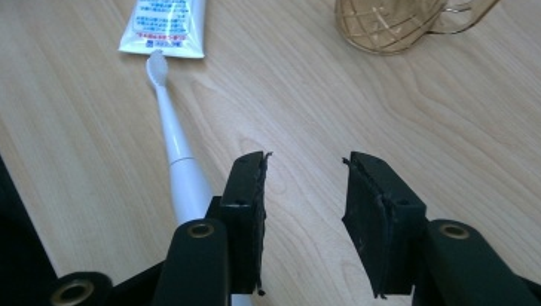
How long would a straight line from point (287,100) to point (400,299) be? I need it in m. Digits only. 0.139
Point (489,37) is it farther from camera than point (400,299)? yes
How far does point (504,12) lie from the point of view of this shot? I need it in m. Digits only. 0.245
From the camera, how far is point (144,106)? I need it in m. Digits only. 0.222
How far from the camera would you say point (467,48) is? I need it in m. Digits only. 0.233
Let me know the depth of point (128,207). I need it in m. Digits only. 0.196
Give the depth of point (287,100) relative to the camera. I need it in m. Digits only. 0.221
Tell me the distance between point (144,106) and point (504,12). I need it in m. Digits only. 0.278
